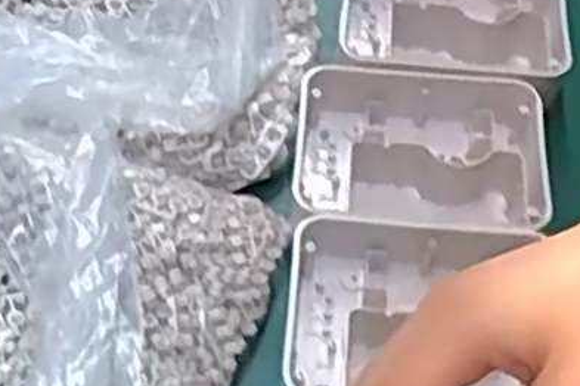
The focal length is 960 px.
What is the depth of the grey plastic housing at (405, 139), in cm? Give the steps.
Edges: (296, 135), (546, 158)
Real size ≈ 13.3 cm
Size in pixels = sqrt((546 - 296)^2 + (158 - 135)^2) = 251 px
Distance = focal length * real size / size in pixels = 960 * 13.3 / 251 = 50.9 cm
